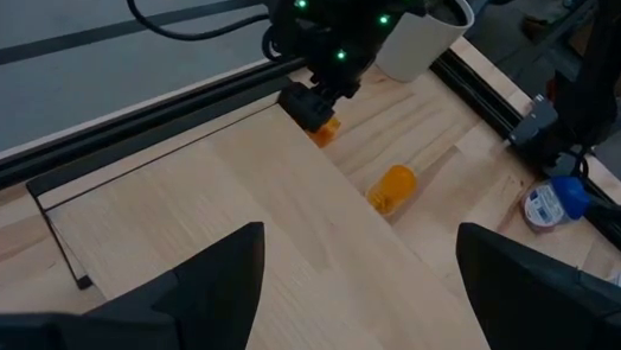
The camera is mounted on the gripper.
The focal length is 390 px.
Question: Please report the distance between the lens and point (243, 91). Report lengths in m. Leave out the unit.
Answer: 0.537

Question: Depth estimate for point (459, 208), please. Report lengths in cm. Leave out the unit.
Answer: 56.9

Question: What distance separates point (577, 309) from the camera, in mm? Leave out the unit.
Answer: 60

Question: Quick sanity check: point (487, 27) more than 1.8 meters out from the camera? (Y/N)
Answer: Y.

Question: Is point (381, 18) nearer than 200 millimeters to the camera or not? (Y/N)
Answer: N.

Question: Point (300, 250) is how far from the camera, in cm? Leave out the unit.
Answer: 28.5

